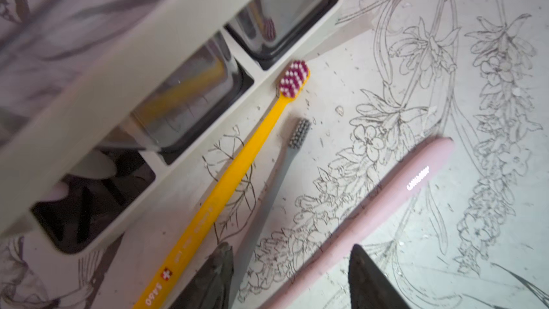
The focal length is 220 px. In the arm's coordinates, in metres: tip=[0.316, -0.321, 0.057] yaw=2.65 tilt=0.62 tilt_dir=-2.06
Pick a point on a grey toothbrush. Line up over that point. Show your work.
Grey toothbrush: pixel (248, 245)
Where the gripper would land: (291, 227)
Offset right in the image ≈ -0.027 m
Offset up in the image ≈ -0.009 m
Image right, in the arm's axes = (cos(yaw), sin(yaw)) = (cos(2.65), sin(2.65)) = (-0.882, 0.472)
Image up, in the arm's axes = (-sin(yaw), cos(yaw)) = (-0.472, -0.882)
Move = offset right · image right + offset up · image up = -0.027 · (-0.882, 0.472) + (-0.009) · (-0.472, -0.882) = (0.028, -0.005) m
Target = tip + move = (0.316, -0.321) + (0.028, -0.005) = (0.344, -0.326) m
Distance to move = √(0.028² + (-0.005)²) = 0.028 m
Lined up already (within 0.02 m)? 0.028 ≥ 0.02, so no
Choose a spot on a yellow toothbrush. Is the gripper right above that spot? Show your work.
Yellow toothbrush: pixel (296, 76)
Where the gripper would land: (291, 227)
Offset right in the image ≈ 0.003 m
Offset up in the image ≈ 0.087 m
Image right, in the arm's axes = (cos(yaw), sin(yaw)) = (cos(2.65), sin(2.65)) = (-0.882, 0.472)
Image up, in the arm's axes = (-sin(yaw), cos(yaw)) = (-0.472, -0.882)
Move = offset right · image right + offset up · image up = 0.003 · (-0.882, 0.472) + 0.087 · (-0.472, -0.882) = (-0.044, -0.075) m
Target = tip + move = (0.316, -0.321) + (-0.044, -0.075) = (0.272, -0.396) m
Distance to move = √((-0.044)² + (-0.075)²) = 0.087 m
Lined up (within 0.02 m)? 0.087 ≥ 0.02, so no
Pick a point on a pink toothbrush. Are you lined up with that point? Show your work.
Pink toothbrush: pixel (428, 159)
Where the gripper would land: (291, 227)
Offset right in the image ≈ 0.088 m
Offset up in the image ≈ 0.039 m
Image right, in the arm's axes = (cos(yaw), sin(yaw)) = (cos(2.65), sin(2.65)) = (-0.882, 0.472)
Image up, in the arm's axes = (-sin(yaw), cos(yaw)) = (-0.472, -0.882)
Move = offset right · image right + offset up · image up = 0.088 · (-0.882, 0.472) + 0.039 · (-0.472, -0.882) = (-0.096, 0.007) m
Target = tip + move = (0.316, -0.321) + (-0.096, 0.007) = (0.220, -0.314) m
Distance to move = √((-0.096)² + 0.007²) = 0.096 m
Lined up (within 0.02 m)? 0.096 ≥ 0.02, so no
